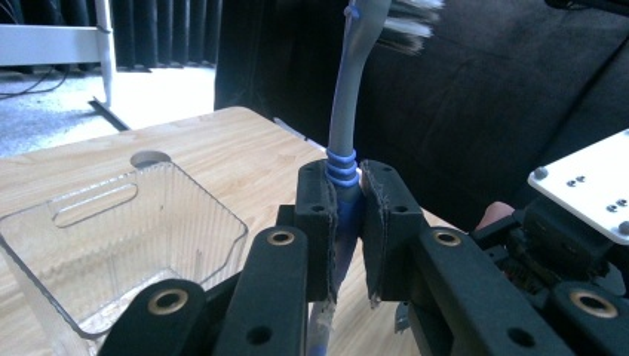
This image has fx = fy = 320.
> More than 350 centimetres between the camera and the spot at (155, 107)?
no
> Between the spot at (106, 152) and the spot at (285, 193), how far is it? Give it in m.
0.245 metres
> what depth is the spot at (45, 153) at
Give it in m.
0.396 metres
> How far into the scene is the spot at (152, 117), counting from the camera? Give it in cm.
165.2 centimetres
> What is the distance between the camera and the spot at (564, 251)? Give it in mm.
188 millimetres
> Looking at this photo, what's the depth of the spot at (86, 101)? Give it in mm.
1653 millimetres
